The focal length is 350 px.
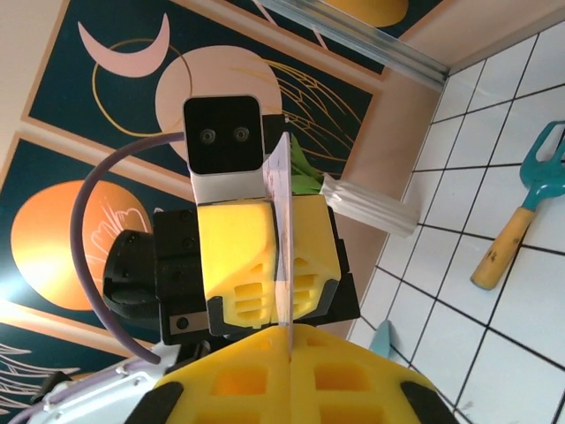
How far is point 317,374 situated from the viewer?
0.224ft

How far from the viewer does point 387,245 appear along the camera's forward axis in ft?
2.239

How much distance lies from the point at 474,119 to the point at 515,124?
9.3 cm

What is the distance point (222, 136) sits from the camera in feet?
0.610

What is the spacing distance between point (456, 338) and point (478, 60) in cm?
47.4

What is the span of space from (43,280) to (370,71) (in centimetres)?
78.8

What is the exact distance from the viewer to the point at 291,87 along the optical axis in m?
0.715

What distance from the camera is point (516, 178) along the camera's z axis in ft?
1.410

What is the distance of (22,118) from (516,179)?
817mm

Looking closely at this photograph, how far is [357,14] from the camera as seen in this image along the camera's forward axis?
675 mm

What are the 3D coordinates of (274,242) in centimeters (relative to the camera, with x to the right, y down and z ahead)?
(-0.3, 0.8, 10.8)

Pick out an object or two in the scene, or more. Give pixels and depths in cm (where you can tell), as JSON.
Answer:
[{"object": "teal-headed garden fork", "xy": [521, 222], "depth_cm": 37.7}, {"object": "card", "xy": [281, 222]}]

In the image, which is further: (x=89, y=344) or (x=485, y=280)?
(x=89, y=344)

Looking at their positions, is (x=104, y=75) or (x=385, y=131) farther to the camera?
(x=385, y=131)

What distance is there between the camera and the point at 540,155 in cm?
40.0

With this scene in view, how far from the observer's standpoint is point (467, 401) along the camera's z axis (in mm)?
383

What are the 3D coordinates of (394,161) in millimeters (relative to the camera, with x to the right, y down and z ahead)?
(239, -116, 743)

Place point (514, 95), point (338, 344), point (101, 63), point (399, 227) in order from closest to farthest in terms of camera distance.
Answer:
point (338, 344), point (514, 95), point (399, 227), point (101, 63)
